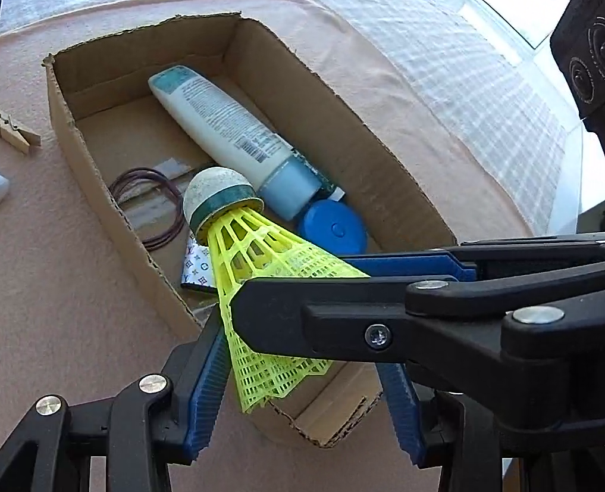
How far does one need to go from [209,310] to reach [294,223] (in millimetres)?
84

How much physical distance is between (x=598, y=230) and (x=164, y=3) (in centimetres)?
78.7

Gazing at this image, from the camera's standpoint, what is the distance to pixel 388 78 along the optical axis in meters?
0.415

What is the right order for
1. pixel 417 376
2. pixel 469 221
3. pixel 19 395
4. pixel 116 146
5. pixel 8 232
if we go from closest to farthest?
pixel 417 376
pixel 19 395
pixel 8 232
pixel 116 146
pixel 469 221

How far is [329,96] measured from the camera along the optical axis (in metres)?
0.248

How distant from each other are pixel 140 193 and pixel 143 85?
9.0 centimetres

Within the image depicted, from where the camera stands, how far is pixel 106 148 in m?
0.214

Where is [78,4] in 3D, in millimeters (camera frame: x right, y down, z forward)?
(-233, -242, 262)

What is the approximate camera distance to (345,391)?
190mm

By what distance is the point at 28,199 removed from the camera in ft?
0.595

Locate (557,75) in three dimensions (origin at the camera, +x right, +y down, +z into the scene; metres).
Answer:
(1.043, -0.669, 1.102)

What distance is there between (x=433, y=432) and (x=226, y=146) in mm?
203

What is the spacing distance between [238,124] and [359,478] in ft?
0.800

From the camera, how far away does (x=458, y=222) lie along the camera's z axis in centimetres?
35.0

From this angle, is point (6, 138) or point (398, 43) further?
point (398, 43)

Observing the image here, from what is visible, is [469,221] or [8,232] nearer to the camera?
[8,232]

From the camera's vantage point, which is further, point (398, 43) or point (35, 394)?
point (398, 43)

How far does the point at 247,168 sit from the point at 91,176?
102 mm

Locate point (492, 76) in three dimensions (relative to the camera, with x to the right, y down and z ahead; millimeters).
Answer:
(419, -364, 664)

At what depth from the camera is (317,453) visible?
196mm

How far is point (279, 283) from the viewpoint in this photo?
0.082m

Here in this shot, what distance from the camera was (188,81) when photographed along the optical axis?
0.748ft

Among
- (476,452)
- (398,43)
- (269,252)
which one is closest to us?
(476,452)
